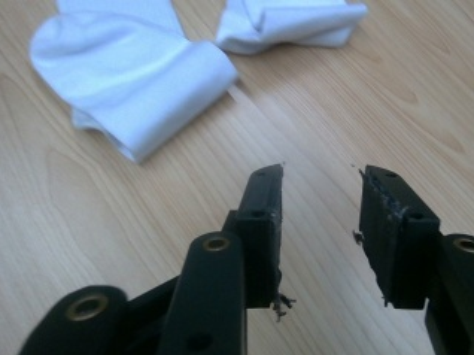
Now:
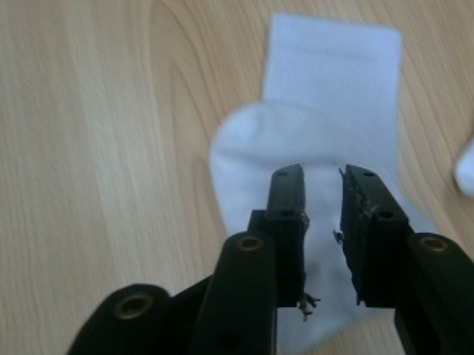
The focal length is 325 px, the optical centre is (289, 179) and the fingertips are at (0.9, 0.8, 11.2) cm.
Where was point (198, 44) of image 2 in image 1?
out of view
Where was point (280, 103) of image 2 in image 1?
[77, 12]
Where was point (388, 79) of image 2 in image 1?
out of view
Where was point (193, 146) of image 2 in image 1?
out of view
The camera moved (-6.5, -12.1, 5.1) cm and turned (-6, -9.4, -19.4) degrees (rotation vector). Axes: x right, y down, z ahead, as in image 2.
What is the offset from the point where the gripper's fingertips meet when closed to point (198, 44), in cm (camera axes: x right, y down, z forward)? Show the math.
Match in image 1: out of view, so can't triangulate
Depth ≈ 16.9 cm
Right of the camera = (x - centre x) * depth / focal length = (198 - 289) * 16.9 / 325 = -4.7 cm
Down from the camera = (y - centre y) * depth / focal length = (44 - 179) * 16.9 / 325 = -7.0 cm
Offset = (right, down, depth) - fingertips = (-4.7, -7.0, 16.9) - (0.9, 0.8, 11.2) = (-5.6, -7.8, 5.7) cm
Is that point where the fingertips would close? no
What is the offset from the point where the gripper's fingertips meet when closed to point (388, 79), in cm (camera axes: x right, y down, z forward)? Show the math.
Match in image 1: out of view, so can't triangulate
Depth ≈ 17.3 cm
Right of the camera = (x - centre x) * depth / focal length = (388 - 289) * 17.3 / 325 = 5.3 cm
Down from the camera = (y - centre y) * depth / focal length = (79 - 179) * 17.3 / 325 = -5.3 cm
Offset = (right, down, depth) - fingertips = (5.3, -5.3, 17.3) - (0.9, 0.8, 11.2) = (4.4, -6.1, 6.1) cm
Is that point where the fingertips would close? no
